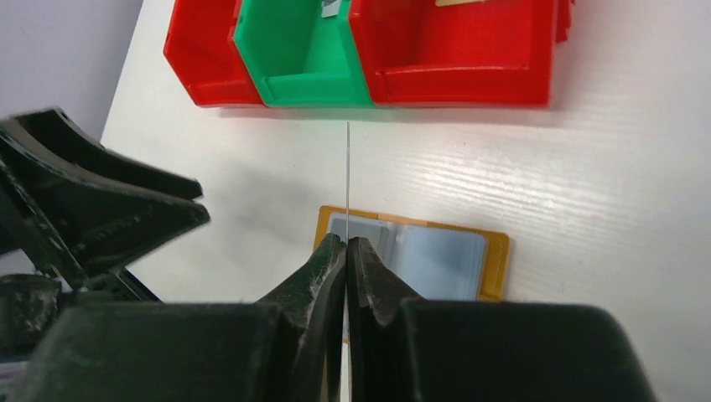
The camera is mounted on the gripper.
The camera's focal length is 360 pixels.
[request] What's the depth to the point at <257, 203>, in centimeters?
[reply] 37 centimeters
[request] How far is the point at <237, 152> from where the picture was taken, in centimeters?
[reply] 40 centimeters
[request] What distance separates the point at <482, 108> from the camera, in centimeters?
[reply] 25 centimeters
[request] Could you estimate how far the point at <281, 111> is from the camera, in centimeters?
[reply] 37 centimeters
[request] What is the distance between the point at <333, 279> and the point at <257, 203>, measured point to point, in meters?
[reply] 0.29 meters
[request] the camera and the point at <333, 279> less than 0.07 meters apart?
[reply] no
